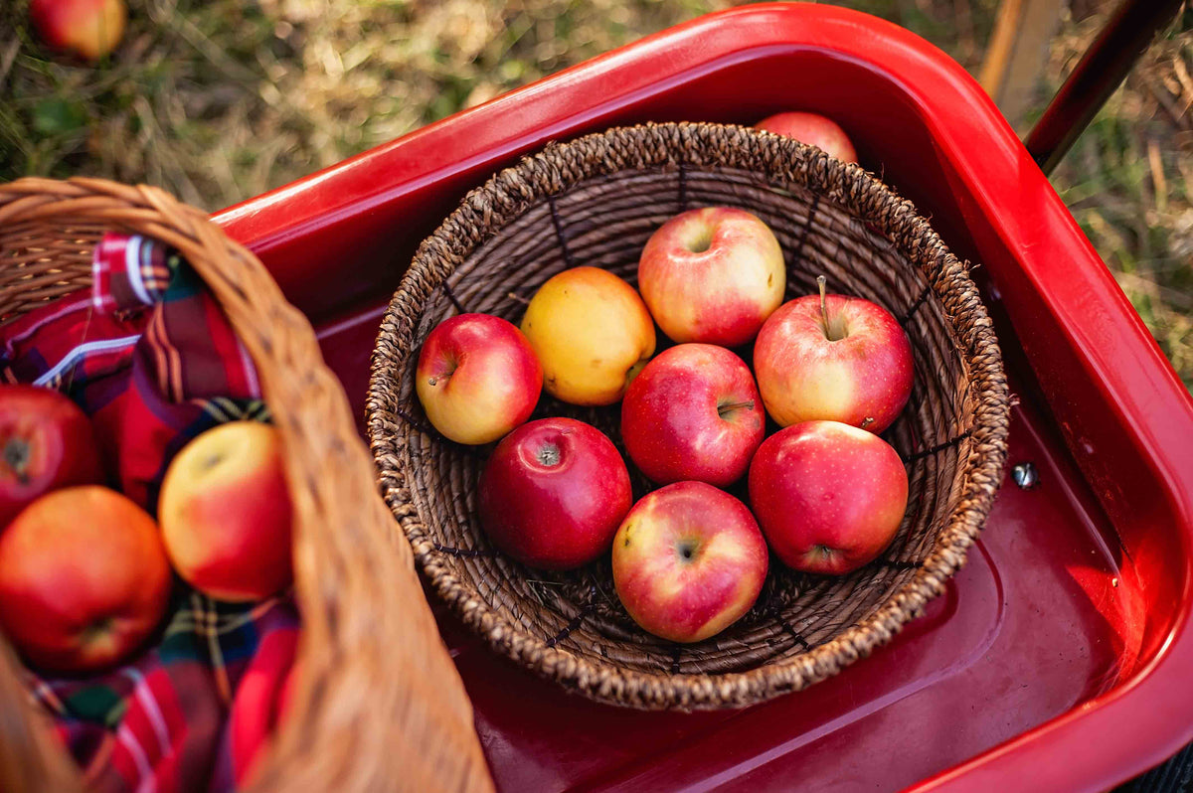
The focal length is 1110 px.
- Would you say the apple near <229, 512> lies more than 62 cm from where the camera is? Write 1 for yes and 0 for no.
- 0
- Which is closer to where the photo was taken from, the spot at pixel <12, 472> or the spot at pixel <803, 375>? Reply in plain English.
- That would be the spot at pixel <12, 472>.
- What distance separates the spot at pixel <575, 158> from the camera? Round it. Reply in plain English.
- It's 63 cm away.
- how far is it the spot at pixel <803, 375> to the apple near <229, 512>
Round it. Reply in plain English.
- About 31 cm apart.
- At what distance from the camera does the spot at pixel <631, 346> appear? Round it. Reply in plain English.
- It's 63 cm away.
- Please give distance of the spot at pixel <631, 346> from the spot at pixel <575, 158>. Round it. Reply in plain English.
- About 11 cm, straight-line.
